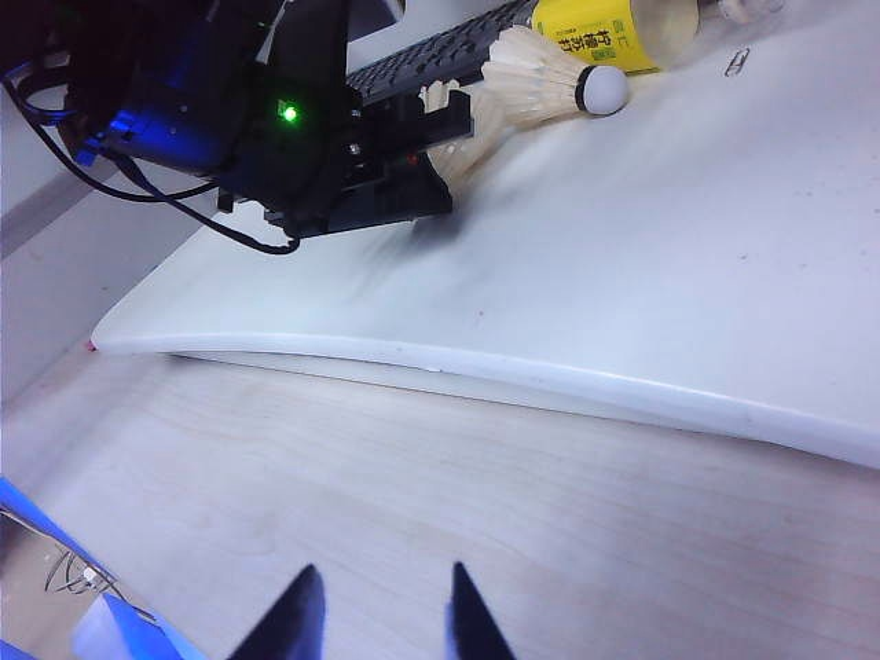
To centre the yellow label at x=594, y=30 in the shot, which way should the camera pan, left or right? Answer: right
Which side of centre would the yellow label at x=594, y=30 appear on in a copy of this photo wrongly mirrored left-to-right twice, right or left? Answer: right
